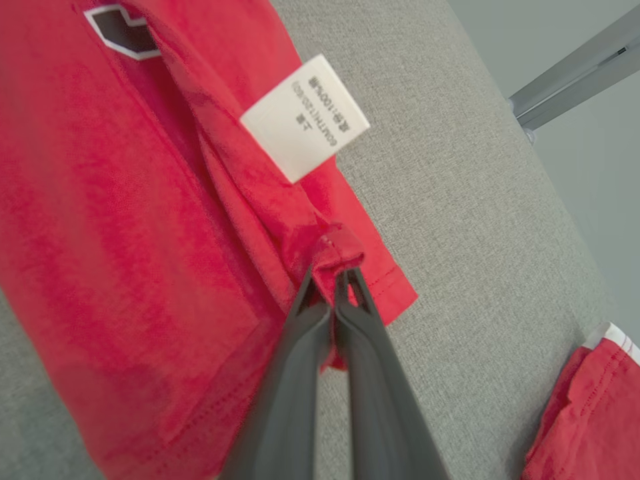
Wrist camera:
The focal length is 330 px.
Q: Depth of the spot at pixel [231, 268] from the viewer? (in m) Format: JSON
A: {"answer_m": 0.119}
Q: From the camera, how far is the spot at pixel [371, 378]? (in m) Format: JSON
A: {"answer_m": 0.066}
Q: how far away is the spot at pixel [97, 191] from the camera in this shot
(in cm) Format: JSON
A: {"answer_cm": 11.3}
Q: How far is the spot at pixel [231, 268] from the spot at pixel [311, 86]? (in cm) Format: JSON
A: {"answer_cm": 6.7}
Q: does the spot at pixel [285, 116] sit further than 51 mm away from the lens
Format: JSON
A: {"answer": true}
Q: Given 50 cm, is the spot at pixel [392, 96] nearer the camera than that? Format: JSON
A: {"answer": true}
